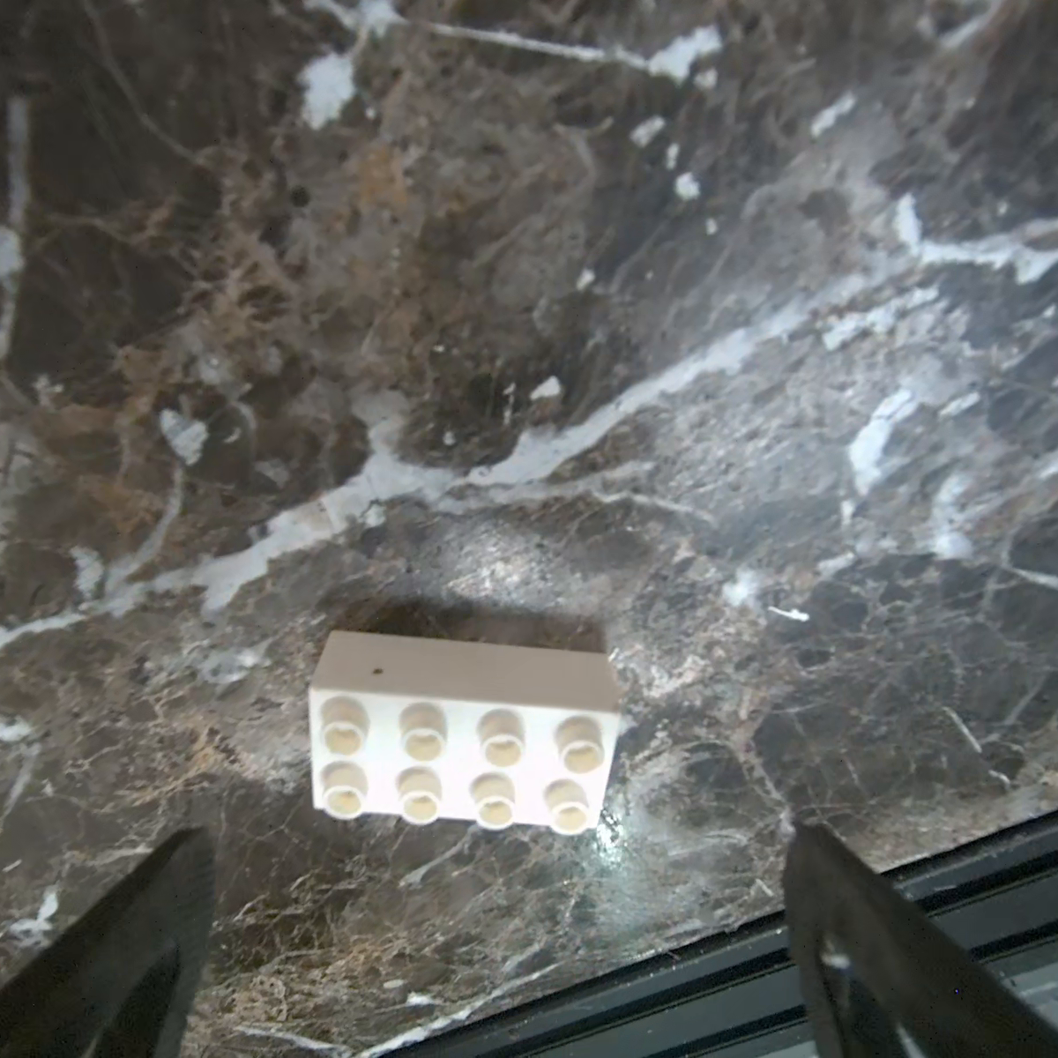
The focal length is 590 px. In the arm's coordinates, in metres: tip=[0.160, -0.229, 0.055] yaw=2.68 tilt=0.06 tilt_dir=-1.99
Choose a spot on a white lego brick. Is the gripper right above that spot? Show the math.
White lego brick: pixel (449, 729)
Where the gripper would land: (499, 736)
Offset right in the image ≈ -0.011 m
Offset up in the image ≈ 0.001 m
Image right, in the arm's axes = (cos(yaw), sin(yaw)) = (cos(2.68), sin(2.68)) = (-0.895, 0.445)
Image up, in the arm's axes = (-sin(yaw), cos(yaw)) = (-0.445, -0.895)
Move = offset right × image right + offset up × image up = -0.011 × (-0.895, 0.445) + 0.001 × (-0.445, -0.895) = (0.009, -0.006) m
New position = tip + move = (0.160, -0.229) + (0.009, -0.006) = (0.169, -0.235) m
Length of the move = √(0.009² + (-0.006)²) = 0.011 m
Lined up (within 0.02 m)? 0.011 < 0.02, so yes
